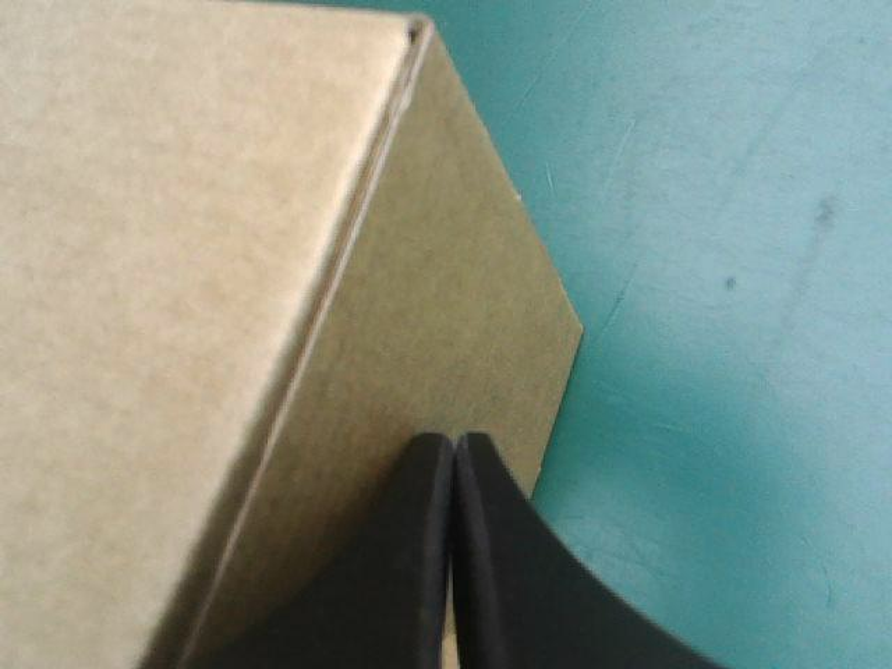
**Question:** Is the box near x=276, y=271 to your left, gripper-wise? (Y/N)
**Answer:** Y

